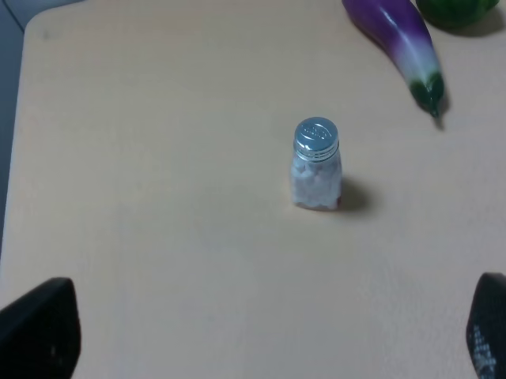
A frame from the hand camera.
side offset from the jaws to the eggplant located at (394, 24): Right 5 inches
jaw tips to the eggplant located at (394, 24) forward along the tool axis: 15 inches
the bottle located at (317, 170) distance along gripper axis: 9 inches
